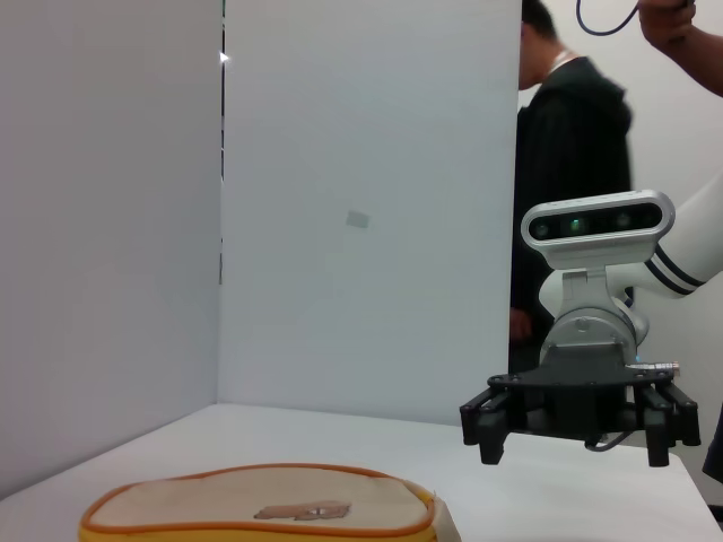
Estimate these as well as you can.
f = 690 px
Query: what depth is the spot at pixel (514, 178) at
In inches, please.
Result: The depth is 33.5 in.
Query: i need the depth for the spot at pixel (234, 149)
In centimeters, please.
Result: 97.0 cm from the camera.
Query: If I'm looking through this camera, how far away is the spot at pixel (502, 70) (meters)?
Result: About 0.849 m.
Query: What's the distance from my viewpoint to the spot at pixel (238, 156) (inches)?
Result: Roughly 38.2 in.
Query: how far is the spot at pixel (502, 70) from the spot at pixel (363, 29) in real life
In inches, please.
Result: About 7.4 in.
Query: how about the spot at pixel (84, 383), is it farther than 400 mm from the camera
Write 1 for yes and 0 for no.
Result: 1
